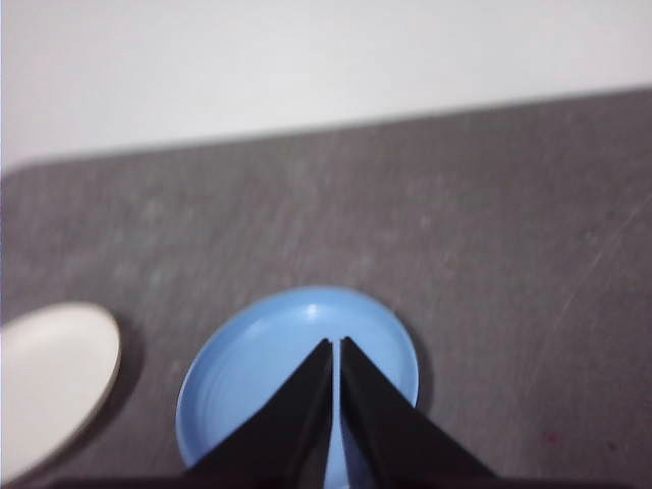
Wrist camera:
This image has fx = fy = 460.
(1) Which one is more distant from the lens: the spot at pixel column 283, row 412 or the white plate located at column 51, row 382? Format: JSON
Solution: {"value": "white plate located at column 51, row 382"}
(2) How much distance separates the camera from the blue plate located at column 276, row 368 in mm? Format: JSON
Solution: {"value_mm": 411}
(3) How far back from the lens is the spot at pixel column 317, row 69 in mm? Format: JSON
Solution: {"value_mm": 713}
